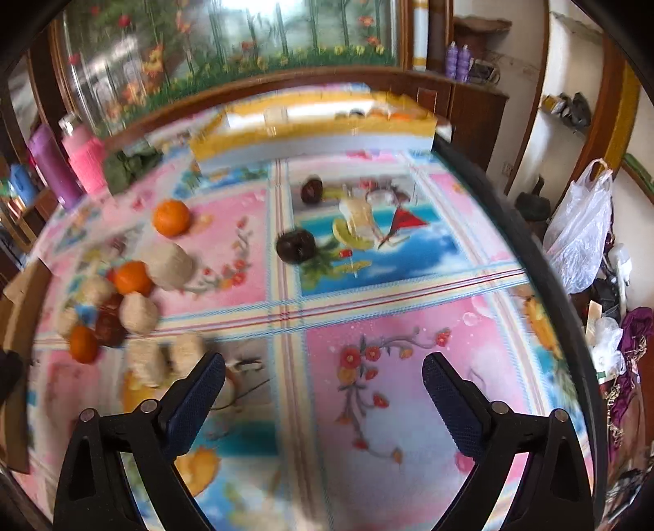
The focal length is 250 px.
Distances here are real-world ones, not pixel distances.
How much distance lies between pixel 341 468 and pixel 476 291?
14.0 centimetres

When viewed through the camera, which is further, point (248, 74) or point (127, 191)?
point (248, 74)

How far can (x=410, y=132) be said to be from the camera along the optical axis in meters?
0.240

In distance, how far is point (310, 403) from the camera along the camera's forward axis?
12.2 centimetres

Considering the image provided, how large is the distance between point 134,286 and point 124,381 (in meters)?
0.073

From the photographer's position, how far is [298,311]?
15.4 centimetres

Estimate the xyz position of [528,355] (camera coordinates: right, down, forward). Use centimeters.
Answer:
(13.5, 4.9, 11.8)

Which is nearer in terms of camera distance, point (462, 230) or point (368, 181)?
point (462, 230)

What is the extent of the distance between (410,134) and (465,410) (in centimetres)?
28.3

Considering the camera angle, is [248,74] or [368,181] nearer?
[368,181]

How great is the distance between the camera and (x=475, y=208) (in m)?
0.200

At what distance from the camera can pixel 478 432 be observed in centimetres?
5.6

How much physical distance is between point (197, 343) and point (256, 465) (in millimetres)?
73

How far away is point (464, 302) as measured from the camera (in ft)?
0.482

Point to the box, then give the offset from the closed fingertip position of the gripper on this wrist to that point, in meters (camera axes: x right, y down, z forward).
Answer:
[314,135], offset (-0.010, -0.194, 0.108)

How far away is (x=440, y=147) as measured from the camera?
25.6 cm

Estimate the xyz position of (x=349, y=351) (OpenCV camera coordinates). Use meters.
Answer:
(0.015, 0.039, 0.137)

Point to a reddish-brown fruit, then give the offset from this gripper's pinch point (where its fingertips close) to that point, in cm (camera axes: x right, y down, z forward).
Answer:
(109, 323), offset (-15.9, -0.6, 0.4)

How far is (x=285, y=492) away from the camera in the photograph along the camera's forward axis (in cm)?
9.3
